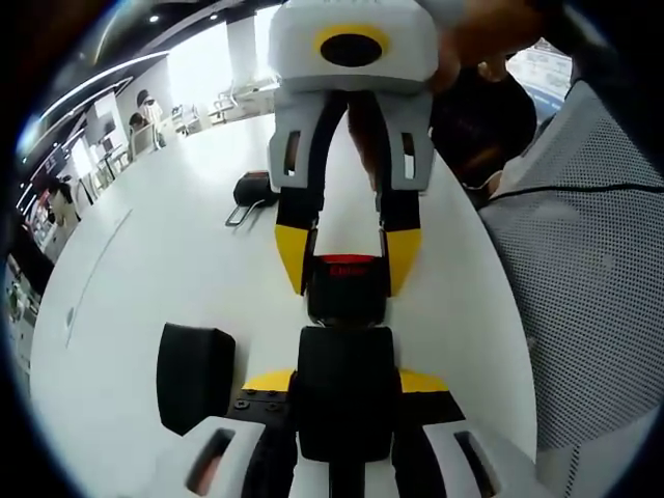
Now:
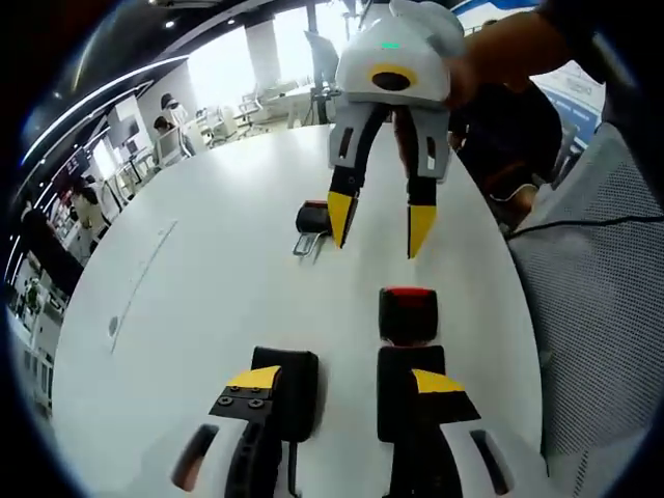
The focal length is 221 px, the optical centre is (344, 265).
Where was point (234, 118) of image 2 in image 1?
[209, 115]
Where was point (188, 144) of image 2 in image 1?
[161, 141]
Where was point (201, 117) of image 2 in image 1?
[177, 114]
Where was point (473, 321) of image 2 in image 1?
[439, 295]
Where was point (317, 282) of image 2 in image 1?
[248, 254]
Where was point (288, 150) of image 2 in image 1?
[247, 134]
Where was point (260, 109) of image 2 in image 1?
[235, 106]
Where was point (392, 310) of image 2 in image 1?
[323, 277]
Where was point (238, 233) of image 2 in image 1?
[181, 213]
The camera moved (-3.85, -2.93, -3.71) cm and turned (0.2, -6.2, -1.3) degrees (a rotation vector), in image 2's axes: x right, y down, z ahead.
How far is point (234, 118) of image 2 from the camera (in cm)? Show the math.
Match in image 1: (209, 115)
Lens distortion: too large to triangulate
Depth ≈ 293.3 cm
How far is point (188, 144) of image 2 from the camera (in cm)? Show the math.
Match in image 1: (161, 141)
Lens distortion: too large to triangulate
Depth ≈ 203.6 cm
